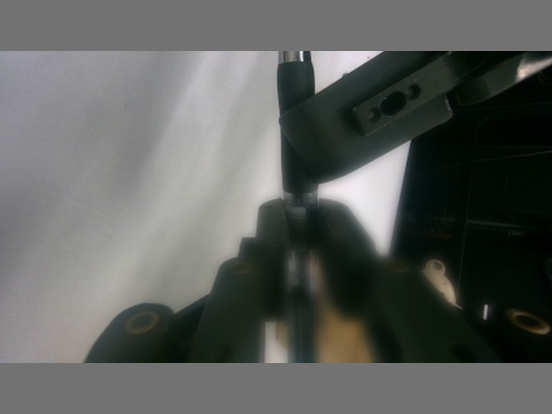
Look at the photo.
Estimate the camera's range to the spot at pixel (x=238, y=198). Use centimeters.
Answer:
15.4
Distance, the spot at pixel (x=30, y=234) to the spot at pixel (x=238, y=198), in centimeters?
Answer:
8.9
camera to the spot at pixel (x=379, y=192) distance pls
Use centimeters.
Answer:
39.1
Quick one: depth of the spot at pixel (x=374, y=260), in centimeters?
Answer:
7.0
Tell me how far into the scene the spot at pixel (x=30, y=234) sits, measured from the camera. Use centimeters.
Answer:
8.1
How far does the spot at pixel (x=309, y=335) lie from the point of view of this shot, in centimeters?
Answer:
9.0
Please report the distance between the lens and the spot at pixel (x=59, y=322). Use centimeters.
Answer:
8.9
